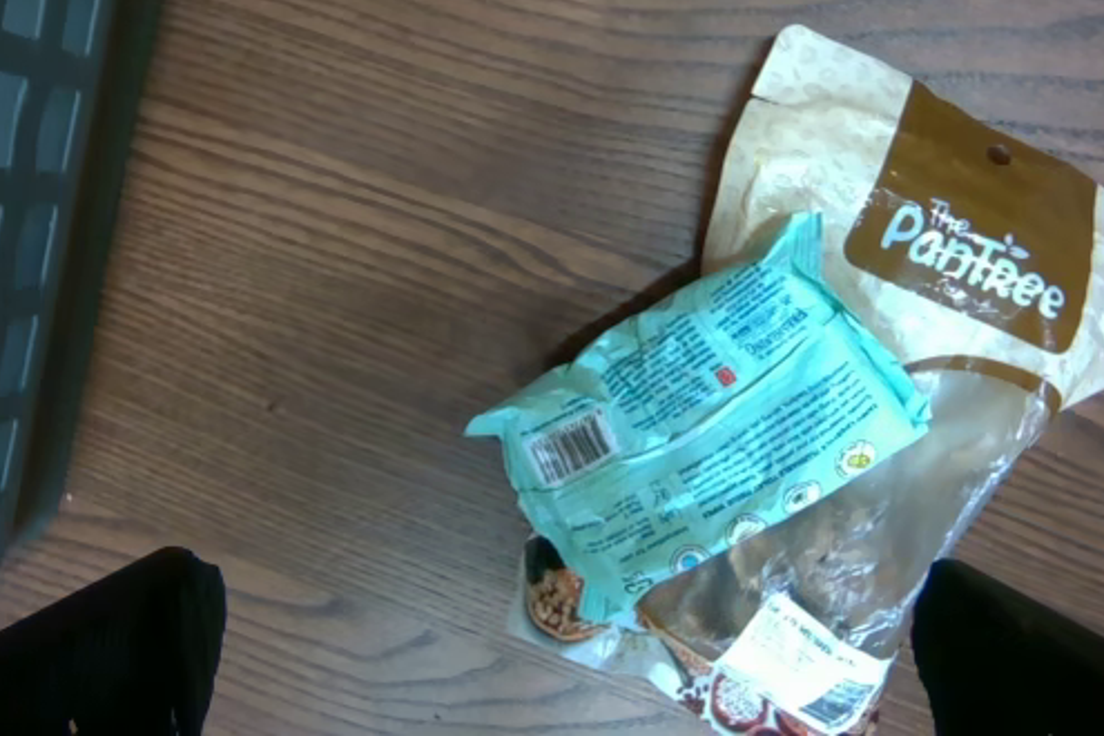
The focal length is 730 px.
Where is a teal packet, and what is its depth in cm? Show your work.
Pixel: (739, 400)
Edges: (534, 523), (861, 326)
Span in the image = √((861 - 534)² + (523 - 326)²) = 382 px
Physical span ≈ 11.5 cm
Distance from the camera = focal length · physical span / span in the image = 730 · 11.5 / 382 = 22.0 cm
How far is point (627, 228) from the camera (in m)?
0.254
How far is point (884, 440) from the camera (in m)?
0.207
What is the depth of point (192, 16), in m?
0.260
